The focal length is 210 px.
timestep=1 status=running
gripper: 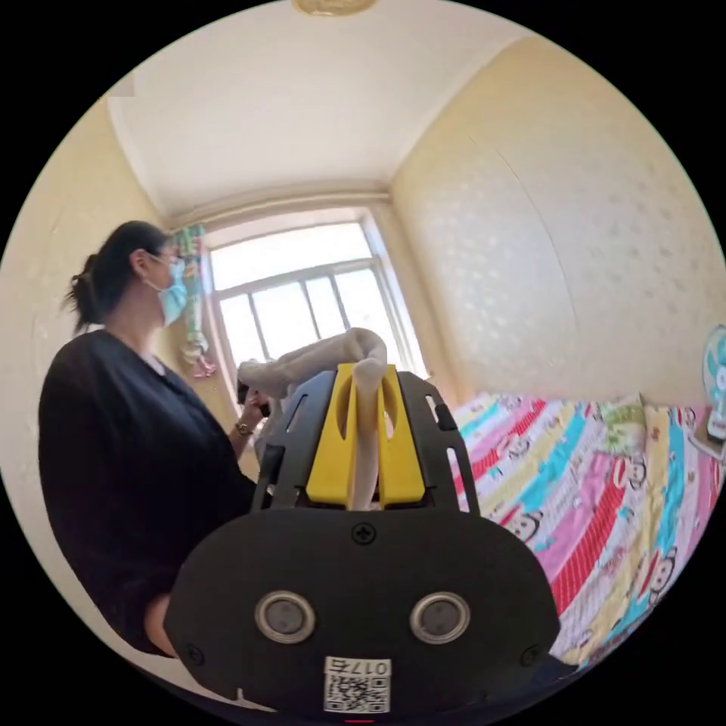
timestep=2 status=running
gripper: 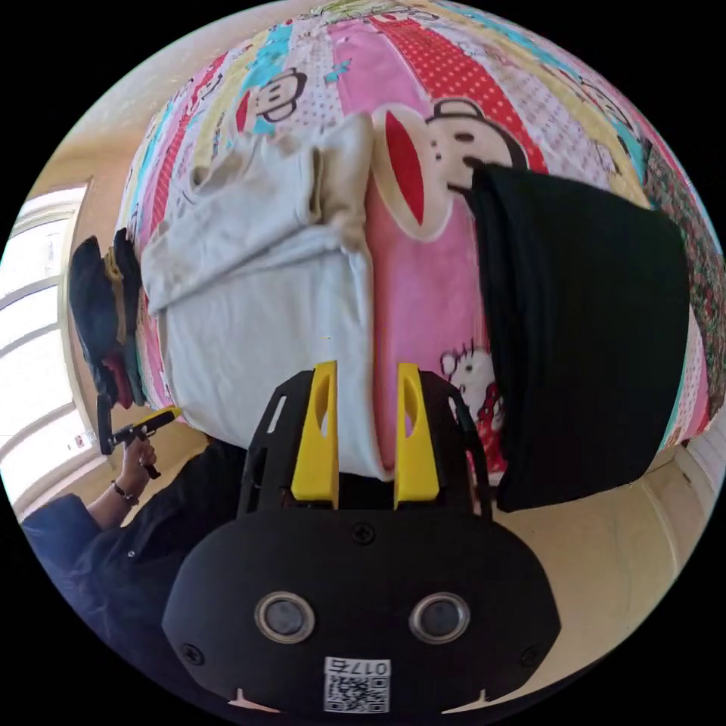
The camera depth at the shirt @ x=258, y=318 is 0.2 m.
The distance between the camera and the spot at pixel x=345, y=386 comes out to 0.2 m.
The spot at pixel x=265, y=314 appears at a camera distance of 0.2 m.
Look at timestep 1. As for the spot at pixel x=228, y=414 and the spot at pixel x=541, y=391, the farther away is the spot at pixel x=228, y=414.
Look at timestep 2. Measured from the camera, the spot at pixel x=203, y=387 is 0.3 m away.
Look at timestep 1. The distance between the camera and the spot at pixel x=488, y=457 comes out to 0.9 m.
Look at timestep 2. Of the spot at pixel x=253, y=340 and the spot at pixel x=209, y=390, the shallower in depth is the spot at pixel x=253, y=340.
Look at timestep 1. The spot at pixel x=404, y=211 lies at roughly 1.7 m from the camera.
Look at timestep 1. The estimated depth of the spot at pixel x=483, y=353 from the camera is 1.5 m.
